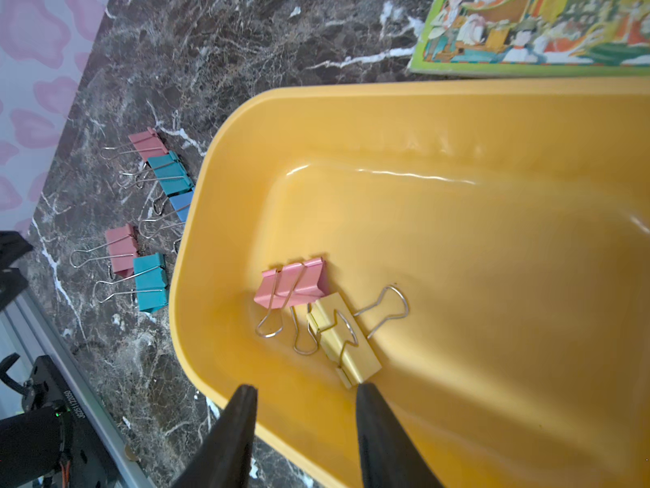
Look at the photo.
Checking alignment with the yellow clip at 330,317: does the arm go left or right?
Right

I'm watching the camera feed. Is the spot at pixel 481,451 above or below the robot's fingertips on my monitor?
Below

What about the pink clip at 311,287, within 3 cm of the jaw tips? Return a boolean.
False

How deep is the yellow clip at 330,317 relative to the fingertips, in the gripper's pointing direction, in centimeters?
7.0 cm

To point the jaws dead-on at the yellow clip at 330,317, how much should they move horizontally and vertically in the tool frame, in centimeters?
Right 1.7 cm, down 2.5 cm

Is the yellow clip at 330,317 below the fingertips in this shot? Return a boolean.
False

